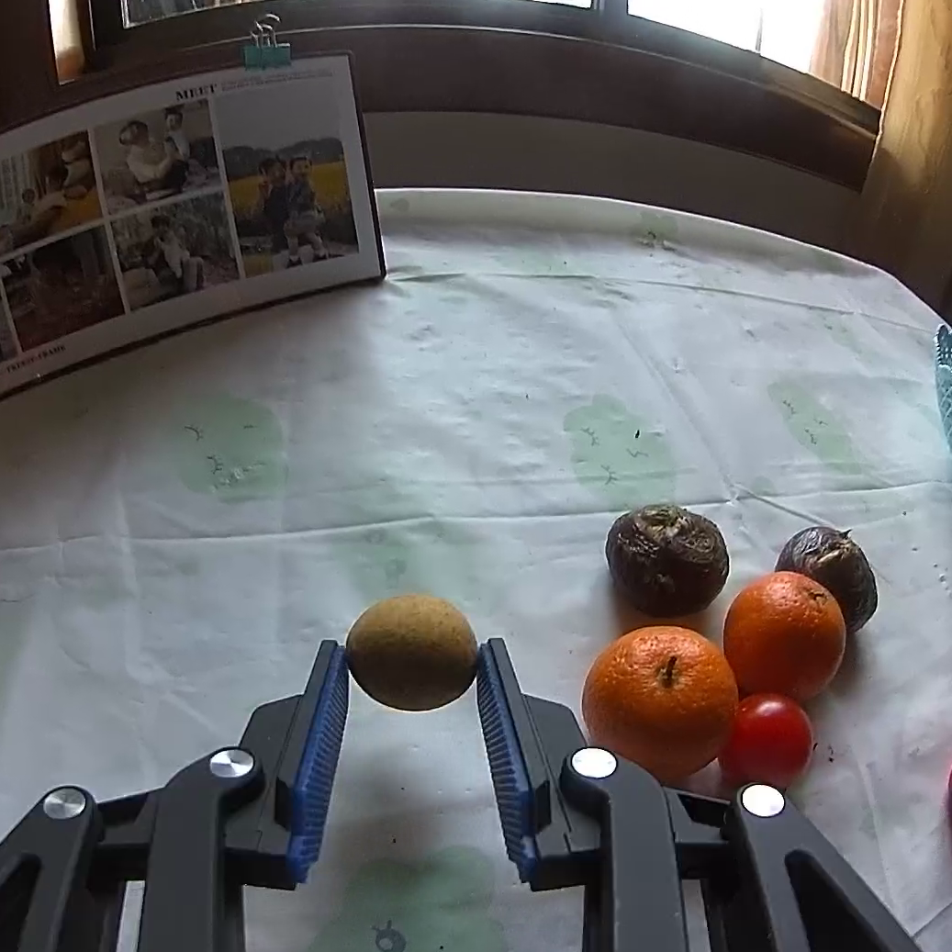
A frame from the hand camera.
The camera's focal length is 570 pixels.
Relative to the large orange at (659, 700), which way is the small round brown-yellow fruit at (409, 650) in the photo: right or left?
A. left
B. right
A. left

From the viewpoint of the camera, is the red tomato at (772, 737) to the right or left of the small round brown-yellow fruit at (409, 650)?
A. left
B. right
B. right

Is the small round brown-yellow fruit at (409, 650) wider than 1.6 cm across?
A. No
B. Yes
B. Yes

